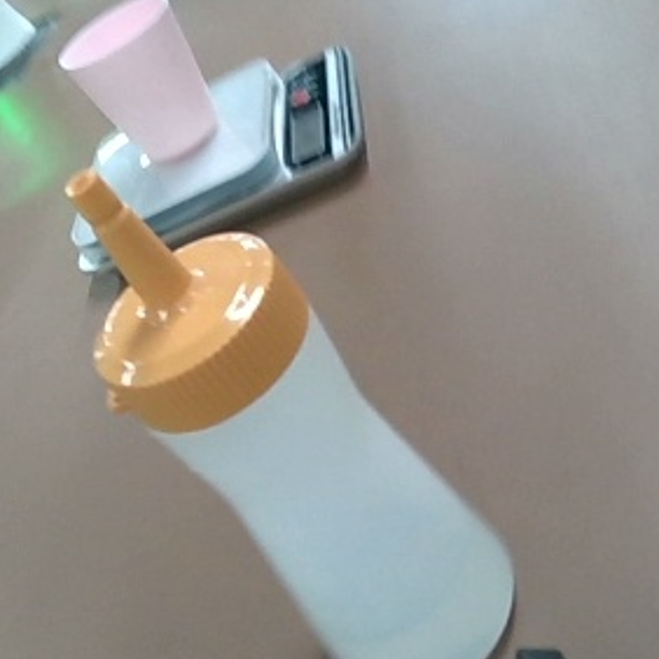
Q: Check the length of the pink cup.
A: 104 millimeters.
Q: Ignore everything else; how wide is the pink cup?
A: 67 millimeters.
Q: depth of the nozzle
A: 220 millimeters.
Q: What's the camera depth reading for the pink cup?
A: 535 millimeters.
Q: Looking at this photo, what's the depth of the bottle?
A: 209 millimeters.
